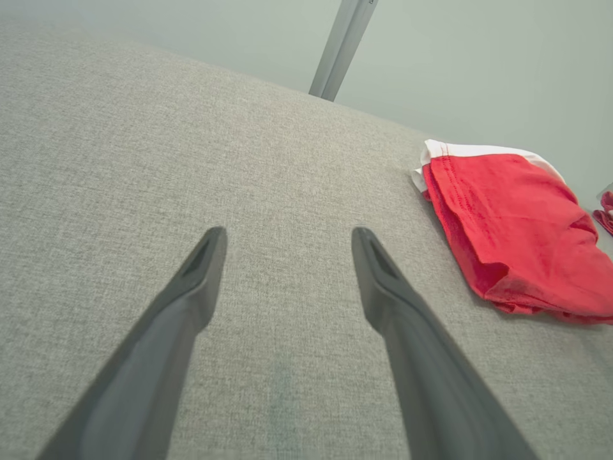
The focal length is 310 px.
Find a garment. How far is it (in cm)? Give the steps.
Pixel: (519, 227)
Endpoints: (458, 145), (577, 322)
Size in pixels = sqrt((577 - 458)**2 + (322 - 145)**2) = 213 px
Physical size ~ 16.8 cm
Distance from the camera = focal length * physical size / size in pixels = 310 * 16.8 / 213 = 24.5 cm
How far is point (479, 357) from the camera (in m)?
0.185
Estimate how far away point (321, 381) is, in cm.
15.0
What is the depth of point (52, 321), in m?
0.130
